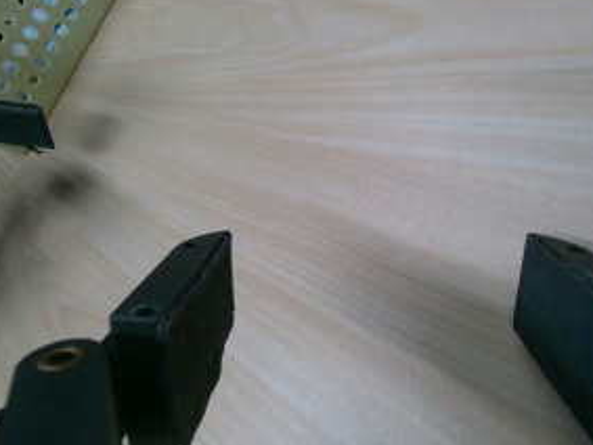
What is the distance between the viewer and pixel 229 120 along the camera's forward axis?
0.694 feet

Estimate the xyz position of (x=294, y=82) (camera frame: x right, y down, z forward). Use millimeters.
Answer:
(0, -58, 190)

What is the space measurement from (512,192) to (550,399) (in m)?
0.050

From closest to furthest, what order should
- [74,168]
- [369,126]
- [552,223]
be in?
[552,223], [369,126], [74,168]

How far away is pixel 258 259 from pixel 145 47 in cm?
21.2

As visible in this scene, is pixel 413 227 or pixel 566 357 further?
pixel 413 227

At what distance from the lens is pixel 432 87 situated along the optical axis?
142mm

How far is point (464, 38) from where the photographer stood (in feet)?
0.460

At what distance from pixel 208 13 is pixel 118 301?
0.549 feet

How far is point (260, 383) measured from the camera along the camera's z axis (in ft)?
0.473

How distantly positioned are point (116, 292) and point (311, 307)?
0.391 feet

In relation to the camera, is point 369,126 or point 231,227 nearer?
point 369,126

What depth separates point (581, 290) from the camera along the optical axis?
66 millimetres

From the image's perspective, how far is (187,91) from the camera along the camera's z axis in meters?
0.248

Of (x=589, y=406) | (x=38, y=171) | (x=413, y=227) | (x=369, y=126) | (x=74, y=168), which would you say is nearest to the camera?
(x=589, y=406)

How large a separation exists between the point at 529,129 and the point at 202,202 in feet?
0.440

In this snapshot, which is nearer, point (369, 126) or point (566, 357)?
point (566, 357)

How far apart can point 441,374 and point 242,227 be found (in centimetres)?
9.6

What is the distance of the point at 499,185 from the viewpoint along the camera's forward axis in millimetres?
116

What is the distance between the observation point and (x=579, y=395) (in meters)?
0.067

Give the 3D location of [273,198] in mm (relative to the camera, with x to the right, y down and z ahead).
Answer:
(-8, -9, 172)

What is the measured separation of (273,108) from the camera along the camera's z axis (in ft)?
0.633

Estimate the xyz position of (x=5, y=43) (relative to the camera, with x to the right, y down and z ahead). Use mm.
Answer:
(-213, -132, 350)
